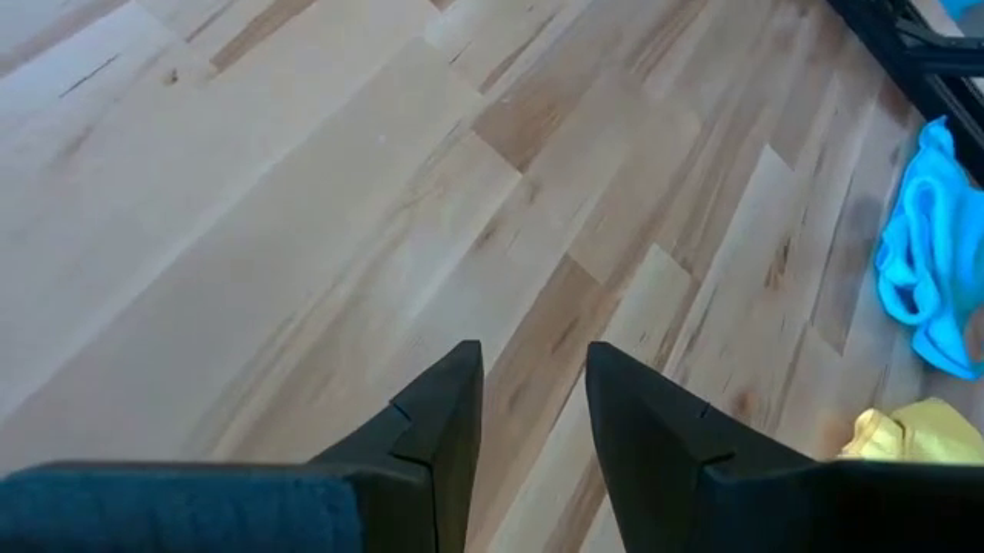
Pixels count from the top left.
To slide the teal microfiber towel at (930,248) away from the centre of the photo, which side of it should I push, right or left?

left

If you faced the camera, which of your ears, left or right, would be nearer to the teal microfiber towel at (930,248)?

left

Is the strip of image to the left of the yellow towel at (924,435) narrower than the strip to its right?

no

